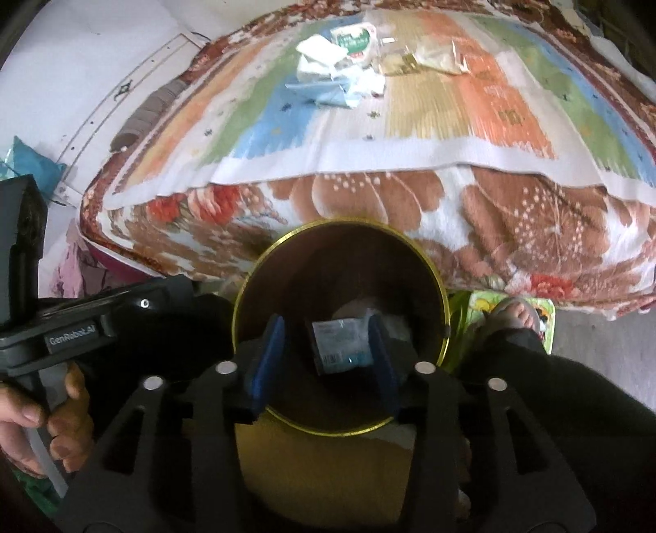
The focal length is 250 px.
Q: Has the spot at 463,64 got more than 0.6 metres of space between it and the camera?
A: no
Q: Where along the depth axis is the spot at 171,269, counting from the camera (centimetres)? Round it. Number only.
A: 73
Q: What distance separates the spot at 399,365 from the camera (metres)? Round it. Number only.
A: 0.08
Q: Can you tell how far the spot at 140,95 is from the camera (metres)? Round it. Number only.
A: 0.79
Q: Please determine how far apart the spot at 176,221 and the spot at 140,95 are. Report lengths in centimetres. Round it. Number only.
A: 106
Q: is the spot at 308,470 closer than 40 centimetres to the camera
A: yes
